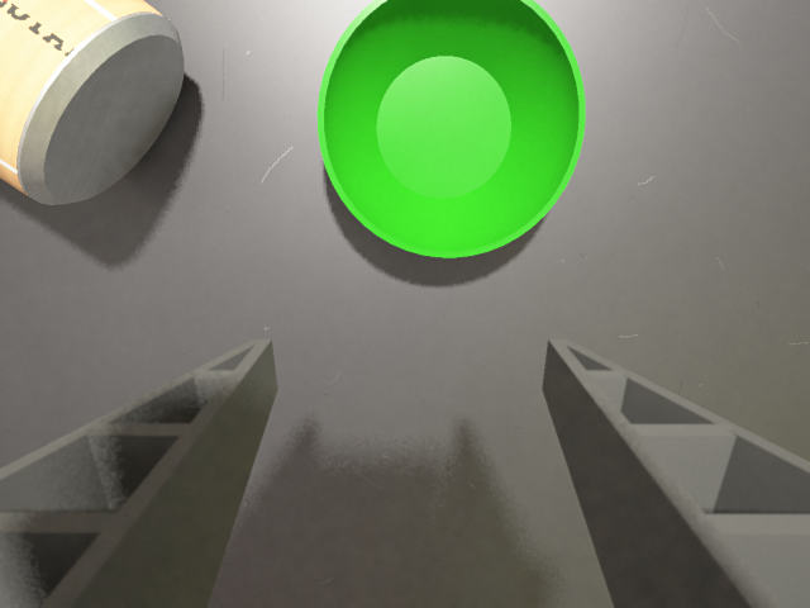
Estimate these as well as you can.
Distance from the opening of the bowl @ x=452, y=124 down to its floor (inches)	1.1
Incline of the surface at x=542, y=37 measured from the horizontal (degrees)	66
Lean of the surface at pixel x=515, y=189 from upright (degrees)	37
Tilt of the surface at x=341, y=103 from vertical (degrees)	32
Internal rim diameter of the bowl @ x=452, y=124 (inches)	3.6
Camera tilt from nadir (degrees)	15
